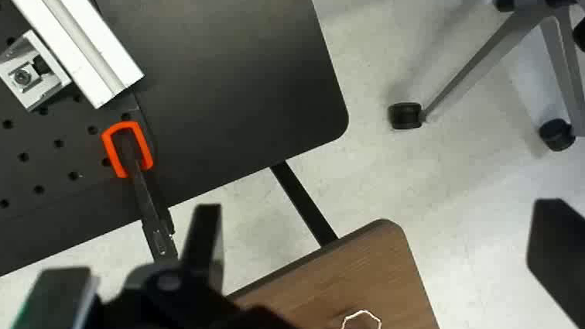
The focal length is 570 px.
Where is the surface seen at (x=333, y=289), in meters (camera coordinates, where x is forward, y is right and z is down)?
(0.509, 0.037, 0.112)

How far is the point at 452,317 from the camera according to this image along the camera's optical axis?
143.7 centimetres

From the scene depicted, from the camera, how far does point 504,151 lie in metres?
1.402

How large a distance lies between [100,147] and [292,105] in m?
0.160

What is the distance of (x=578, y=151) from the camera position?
1453 mm

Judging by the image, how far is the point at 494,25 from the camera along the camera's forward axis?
1343 mm

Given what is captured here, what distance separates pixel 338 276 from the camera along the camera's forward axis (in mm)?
509

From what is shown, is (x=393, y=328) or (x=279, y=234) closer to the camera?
(x=393, y=328)

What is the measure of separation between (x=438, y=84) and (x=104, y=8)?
1.026m

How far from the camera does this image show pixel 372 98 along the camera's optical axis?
130.0 cm

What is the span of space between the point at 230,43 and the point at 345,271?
0.732 ft

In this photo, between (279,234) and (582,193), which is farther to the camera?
(582,193)

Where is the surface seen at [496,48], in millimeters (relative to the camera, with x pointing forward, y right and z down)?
(1149, 410, -234)

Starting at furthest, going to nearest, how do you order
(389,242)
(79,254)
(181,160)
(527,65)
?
(527,65) > (79,254) > (389,242) > (181,160)

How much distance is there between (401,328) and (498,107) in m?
0.981

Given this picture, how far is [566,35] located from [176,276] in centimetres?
124.5

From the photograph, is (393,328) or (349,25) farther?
(349,25)

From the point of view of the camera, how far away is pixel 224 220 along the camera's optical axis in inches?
50.89

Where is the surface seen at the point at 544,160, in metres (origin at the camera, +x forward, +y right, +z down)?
(1.435, 0.631, -0.010)

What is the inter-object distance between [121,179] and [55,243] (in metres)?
0.074

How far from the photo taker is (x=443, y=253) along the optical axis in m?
1.399

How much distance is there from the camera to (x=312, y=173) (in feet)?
4.221

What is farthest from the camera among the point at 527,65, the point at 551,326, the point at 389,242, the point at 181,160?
the point at 551,326
